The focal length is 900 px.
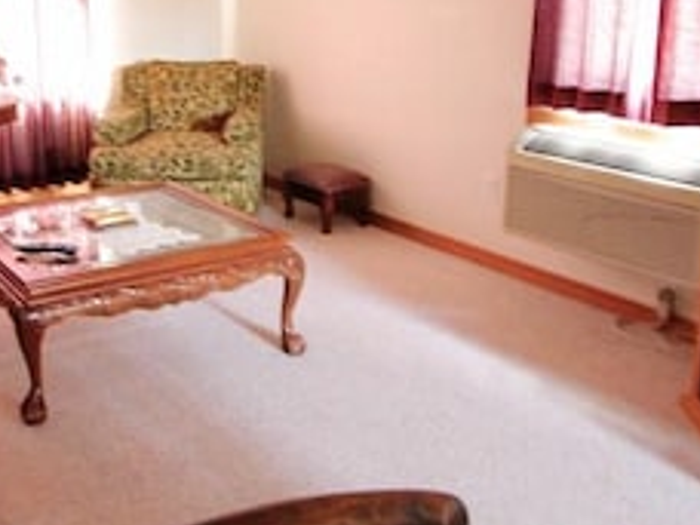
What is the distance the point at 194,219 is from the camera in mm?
3195

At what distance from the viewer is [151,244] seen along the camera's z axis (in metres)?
2.91

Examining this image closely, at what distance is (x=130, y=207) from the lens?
3.30 metres

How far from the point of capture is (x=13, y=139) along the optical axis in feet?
15.7

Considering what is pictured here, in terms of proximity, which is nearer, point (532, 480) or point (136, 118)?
point (532, 480)

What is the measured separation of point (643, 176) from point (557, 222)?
39cm

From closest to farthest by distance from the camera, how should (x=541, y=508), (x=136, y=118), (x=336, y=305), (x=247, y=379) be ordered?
(x=541, y=508) → (x=247, y=379) → (x=336, y=305) → (x=136, y=118)

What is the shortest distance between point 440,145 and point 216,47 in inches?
74.9

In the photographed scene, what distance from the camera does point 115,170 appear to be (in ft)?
14.2

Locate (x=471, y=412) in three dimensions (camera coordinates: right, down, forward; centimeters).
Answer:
(34, 44, 288)

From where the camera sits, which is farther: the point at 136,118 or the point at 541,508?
the point at 136,118

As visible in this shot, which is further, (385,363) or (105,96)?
(105,96)

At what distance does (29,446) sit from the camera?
2535 mm

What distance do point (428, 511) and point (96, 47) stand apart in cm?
459

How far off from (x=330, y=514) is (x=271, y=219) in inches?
160

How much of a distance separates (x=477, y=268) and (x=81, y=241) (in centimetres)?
194

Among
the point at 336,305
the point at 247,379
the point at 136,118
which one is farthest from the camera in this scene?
the point at 136,118

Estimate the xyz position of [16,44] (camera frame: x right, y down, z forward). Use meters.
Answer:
(-1.82, -1.19, 4.62)

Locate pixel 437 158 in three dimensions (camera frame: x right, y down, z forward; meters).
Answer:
(0.39, -0.51, 4.36)

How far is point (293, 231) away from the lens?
4.68m

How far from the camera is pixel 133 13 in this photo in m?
5.07

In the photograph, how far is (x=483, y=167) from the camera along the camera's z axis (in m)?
4.13

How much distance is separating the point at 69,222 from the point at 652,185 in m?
2.04
